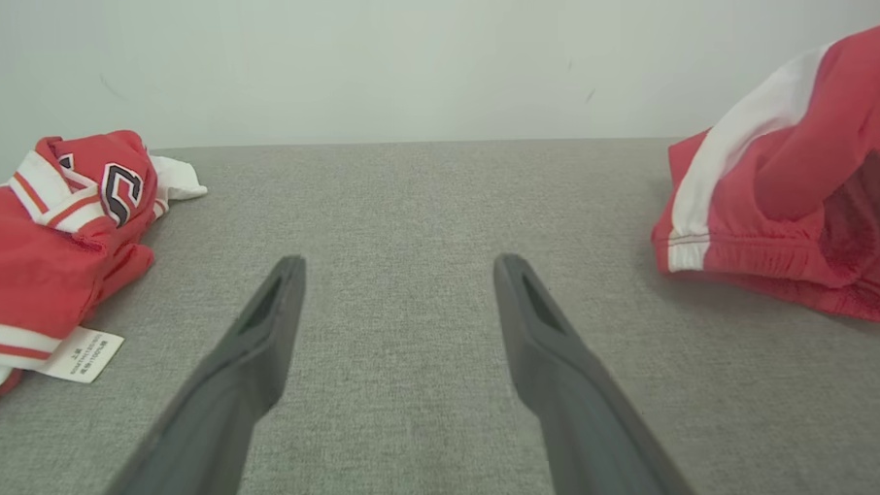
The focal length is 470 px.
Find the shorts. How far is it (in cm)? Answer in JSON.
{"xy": [840, 179], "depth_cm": 19.0}
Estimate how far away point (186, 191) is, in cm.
33.2
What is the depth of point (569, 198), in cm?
32.2
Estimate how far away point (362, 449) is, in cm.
18.0
